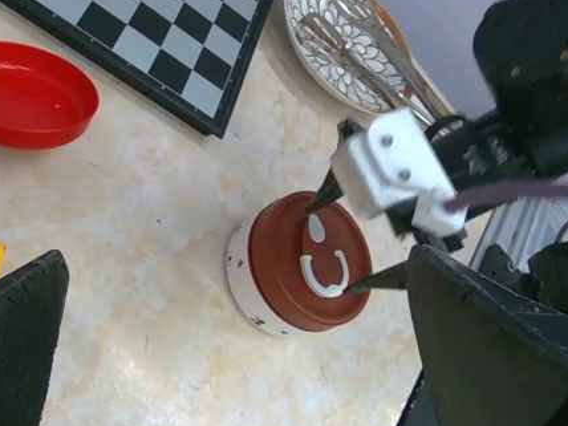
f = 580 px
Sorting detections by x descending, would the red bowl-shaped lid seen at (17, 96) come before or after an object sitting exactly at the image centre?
after
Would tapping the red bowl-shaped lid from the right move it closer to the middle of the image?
no
